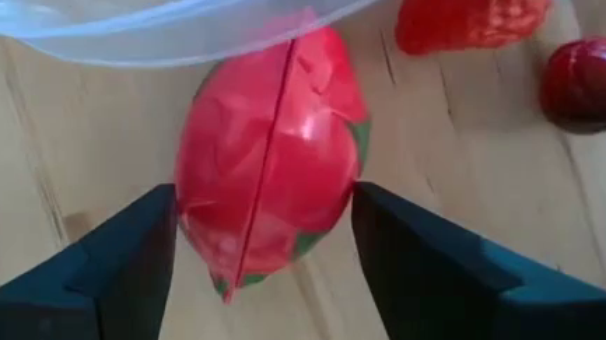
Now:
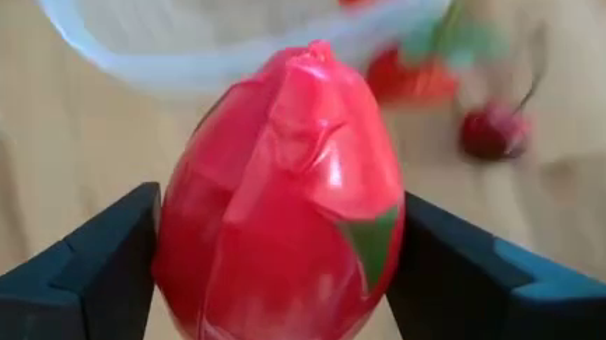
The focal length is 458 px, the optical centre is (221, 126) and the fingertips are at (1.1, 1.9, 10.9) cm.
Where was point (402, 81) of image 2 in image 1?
[456, 18]
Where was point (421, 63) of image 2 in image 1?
out of view
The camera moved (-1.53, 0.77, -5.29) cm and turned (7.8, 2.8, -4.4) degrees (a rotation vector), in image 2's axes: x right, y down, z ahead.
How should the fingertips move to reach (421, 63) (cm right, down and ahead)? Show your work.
In image 1: out of view, so can't triangulate
Depth by eye ≈ 17.0 cm
Right of the camera = (x - centre x) · depth / focal length = (421 - 221) · 17.0 / 458 = 7.4 cm
Down from the camera = (y - centre y) · depth / focal length = (63 - 126) · 17.0 / 458 = -2.3 cm
From the fingertips = (right, down, depth) - fingertips = (7.4, -2.3, 17.0) - (1.1, 1.9, 10.9) = (6.3, -4.2, 6.1) cm
Between the fingers? no
